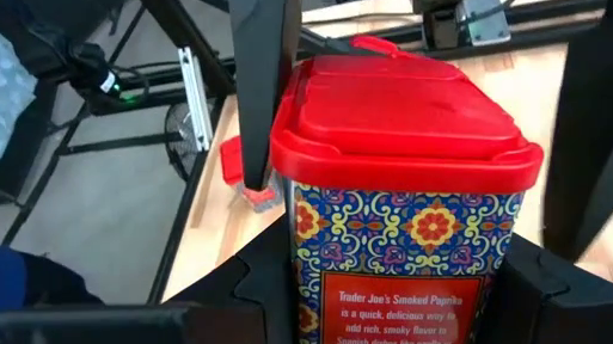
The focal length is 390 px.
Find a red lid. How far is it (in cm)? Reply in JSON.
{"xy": [390, 126], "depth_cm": 6.2}
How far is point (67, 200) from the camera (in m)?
1.84
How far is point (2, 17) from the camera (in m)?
0.52
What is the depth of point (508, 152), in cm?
6.2
